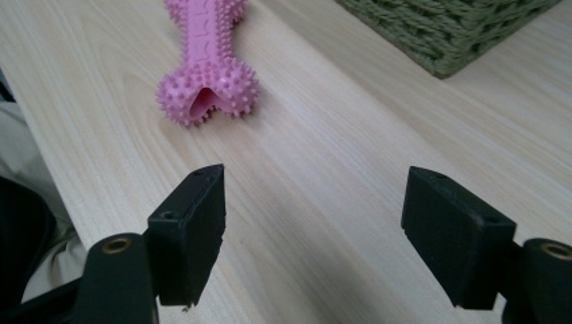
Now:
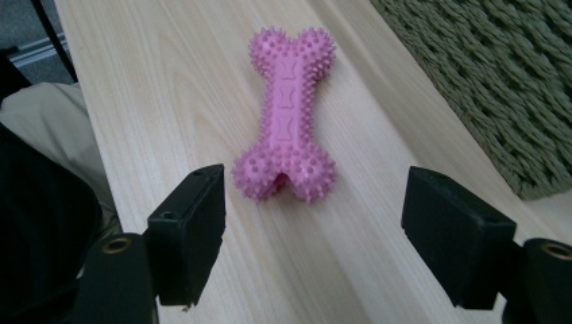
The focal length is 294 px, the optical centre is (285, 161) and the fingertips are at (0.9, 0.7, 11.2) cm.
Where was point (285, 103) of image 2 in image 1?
[200, 31]
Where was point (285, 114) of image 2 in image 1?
[201, 40]
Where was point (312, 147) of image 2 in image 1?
[230, 60]
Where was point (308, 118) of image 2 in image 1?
[224, 41]
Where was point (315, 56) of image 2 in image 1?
out of view
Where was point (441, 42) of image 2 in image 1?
out of view
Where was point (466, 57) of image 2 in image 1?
out of view
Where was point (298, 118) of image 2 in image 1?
[214, 40]
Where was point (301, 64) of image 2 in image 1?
[212, 1]
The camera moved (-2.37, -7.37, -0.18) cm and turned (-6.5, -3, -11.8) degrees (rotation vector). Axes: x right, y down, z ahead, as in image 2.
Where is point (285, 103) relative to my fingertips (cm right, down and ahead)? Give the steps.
Same point in image 1: (200, 31)
Lens distortion: small
Corrected for the turn = (200, 31) rotated by (6.5, 3, 11.8) degrees = (245, -23)
Parallax in y = -23 - 103 = -126 px
Pixels from centre = -23 - 161 = -184 px
Depth = (focal length * move down - pixels from centre * move ahead) / parallax = (294 * (-7.37) - (-184) * (-0.18)) / (-126) = (-2166.78 - 33.12) / (-126) = -2199.9 / (-126) = 17.5 cm
Right of the camera = (x - centre x) * depth / focal length = (285 - 285) * 17.5 / 294 = 0.0 cm
Down from the camera = (y - centre y) * depth / focal length = (103 - 161) * 17.5 / 294 = -3.5 cm
From the fingertips = (right, down, depth) - fingertips = (0.0, -3.5, 17.5) - (0.9, 0.7, 11.2) = (-0.9, -4.2, 6.3) cm
Between the fingers? no
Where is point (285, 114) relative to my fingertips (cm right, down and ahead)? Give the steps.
Same point in image 1: (201, 40)
Lens distortion: small
Corrected for the turn = (201, 40) rotated by (6.5, 3, 11.8) degrees = (244, -13)
Parallax in y = -13 - 114 = -127 px
Pixels from centre = -13 - 161 = -174 px
Depth = (focal length * move down - pixels from centre * move ahead) / parallax = (294 * (-7.37) - (-174) * (-0.18)) / (-127) = (-2166.78 - 31.32) / (-127) = -2198.1 / (-127) = 17.3 cm
Right of the camera = (x - centre x) * depth / focal length = (285 - 285) * 17.3 / 294 = 0.0 cm
Down from the camera = (y - centre y) * depth / focal length = (114 - 161) * 17.3 / 294 = -2.8 cm
From the fingertips = (right, down, depth) - fingertips = (0.0, -2.8, 17.3) - (0.9, 0.7, 11.2) = (-0.9, -3.5, 6.1) cm
Between the fingers? no
